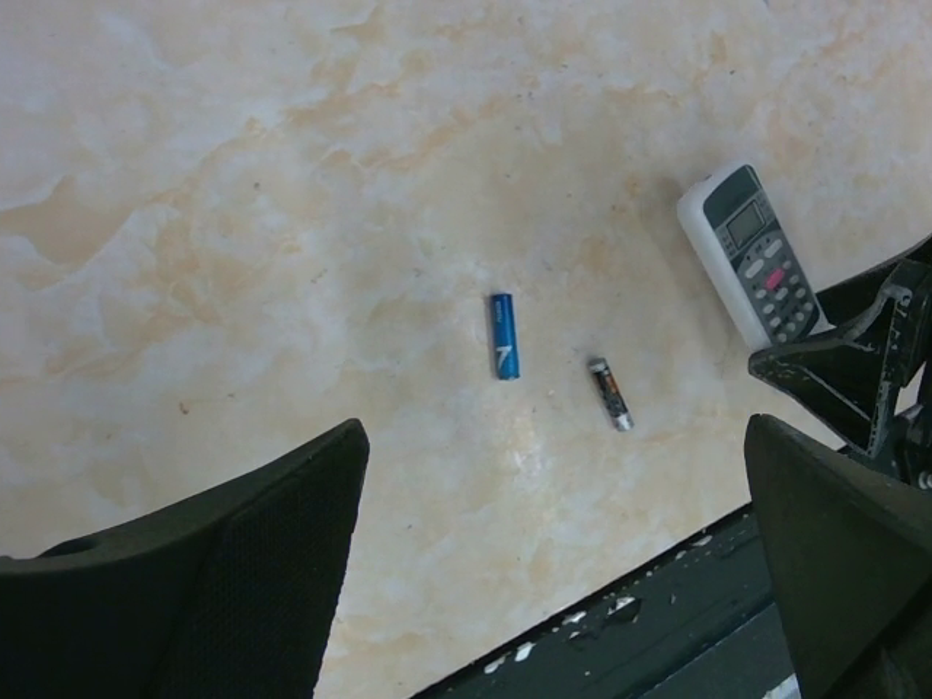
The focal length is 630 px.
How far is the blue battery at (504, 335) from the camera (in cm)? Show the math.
Actual size ≈ 4.2 cm
Edges: (501, 294), (508, 379)
Apparent size = sqrt((508 - 501)^2 + (379 - 294)^2) = 85 px
Depth = focal length * actual size / apparent size = 630 * 4.2 / 85 = 31.1 cm
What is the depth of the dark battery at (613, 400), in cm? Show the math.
Actual size ≈ 4.4 cm
Edges: (595, 358), (626, 430)
Apparent size = sqrt((626 - 595)^2 + (430 - 358)^2) = 78 px
Depth = focal length * actual size / apparent size = 630 * 4.4 / 78 = 35.5 cm
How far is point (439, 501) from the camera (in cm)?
30.4
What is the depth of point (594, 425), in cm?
34.5
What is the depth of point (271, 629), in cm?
9.6
